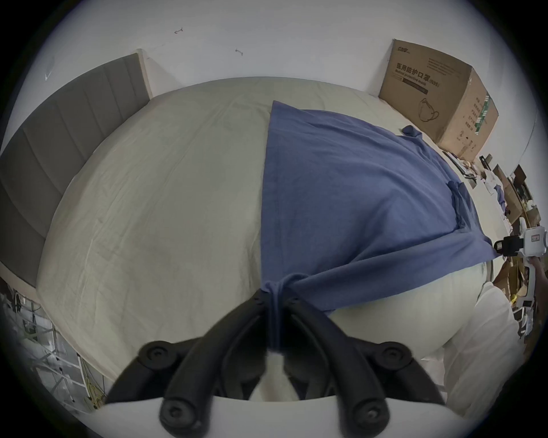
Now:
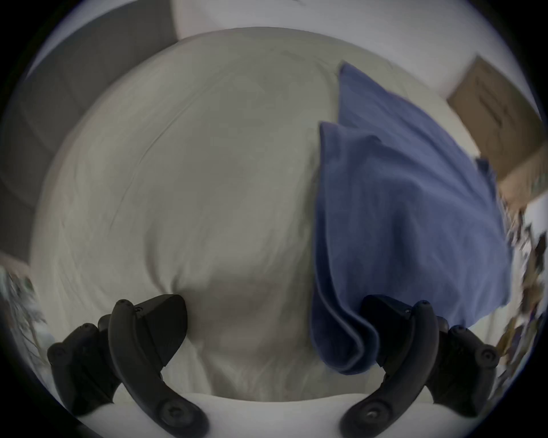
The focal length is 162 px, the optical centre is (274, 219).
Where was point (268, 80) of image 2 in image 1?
[235, 133]
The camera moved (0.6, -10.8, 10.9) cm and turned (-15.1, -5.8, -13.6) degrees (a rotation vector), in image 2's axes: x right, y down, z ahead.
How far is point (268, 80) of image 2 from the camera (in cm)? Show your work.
Match in image 1: (235, 133)
Lens distortion: too large to triangulate
Depth by eye ≈ 12.2 cm
